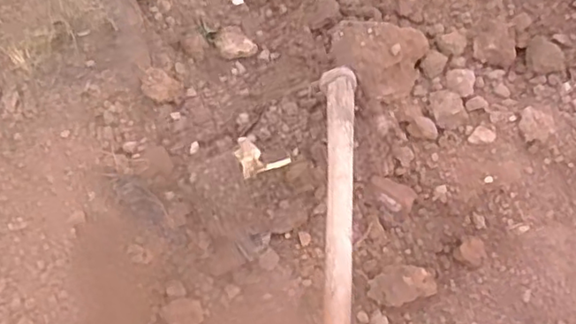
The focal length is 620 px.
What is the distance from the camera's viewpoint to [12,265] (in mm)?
1230

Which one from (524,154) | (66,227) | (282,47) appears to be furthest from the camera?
(282,47)

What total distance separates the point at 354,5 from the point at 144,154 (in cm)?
61.7

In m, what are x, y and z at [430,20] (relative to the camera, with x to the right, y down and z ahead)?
(0.354, -0.349, 1.529)

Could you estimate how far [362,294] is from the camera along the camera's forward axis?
127.7 cm

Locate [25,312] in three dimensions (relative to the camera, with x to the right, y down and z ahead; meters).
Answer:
(-0.504, 0.287, 1.182)

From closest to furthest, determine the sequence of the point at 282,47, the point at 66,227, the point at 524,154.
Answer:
1. the point at 66,227
2. the point at 524,154
3. the point at 282,47

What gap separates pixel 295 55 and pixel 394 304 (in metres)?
0.626

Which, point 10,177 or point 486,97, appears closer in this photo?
point 10,177

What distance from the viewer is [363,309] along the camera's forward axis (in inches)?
49.91

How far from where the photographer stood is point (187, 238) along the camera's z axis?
1344 mm

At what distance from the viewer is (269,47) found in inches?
60.14

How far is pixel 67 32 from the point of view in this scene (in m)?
1.394

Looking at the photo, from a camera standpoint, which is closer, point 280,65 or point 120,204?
point 120,204

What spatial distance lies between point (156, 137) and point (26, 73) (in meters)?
0.328

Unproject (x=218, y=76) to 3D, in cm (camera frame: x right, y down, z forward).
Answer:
(-16.9, -20.7, 150.1)

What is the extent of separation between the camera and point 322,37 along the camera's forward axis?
146.4 centimetres

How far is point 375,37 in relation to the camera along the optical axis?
1.390m

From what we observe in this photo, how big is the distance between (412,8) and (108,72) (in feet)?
2.473

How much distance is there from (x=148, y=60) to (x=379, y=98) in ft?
1.763

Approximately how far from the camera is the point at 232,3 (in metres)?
1.571

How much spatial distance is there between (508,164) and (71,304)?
0.970m

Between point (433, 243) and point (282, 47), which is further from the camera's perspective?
point (282, 47)
